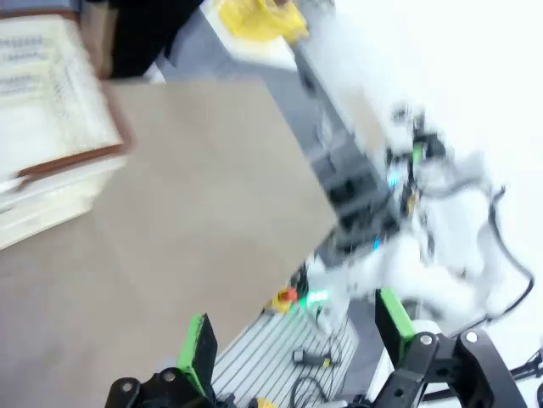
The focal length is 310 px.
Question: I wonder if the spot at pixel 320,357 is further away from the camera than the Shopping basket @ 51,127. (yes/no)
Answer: yes

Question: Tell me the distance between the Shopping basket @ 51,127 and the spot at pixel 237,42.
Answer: roughly 857 millimeters

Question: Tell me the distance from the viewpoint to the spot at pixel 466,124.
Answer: roughly 3401 millimeters

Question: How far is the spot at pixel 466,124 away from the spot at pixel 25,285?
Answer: roughly 4412 millimeters

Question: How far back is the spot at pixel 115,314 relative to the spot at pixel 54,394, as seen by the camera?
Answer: roughly 132 millimeters

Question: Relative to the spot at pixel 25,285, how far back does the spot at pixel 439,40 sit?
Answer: roughly 2856 millimeters

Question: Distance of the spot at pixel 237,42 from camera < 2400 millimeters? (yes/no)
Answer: yes

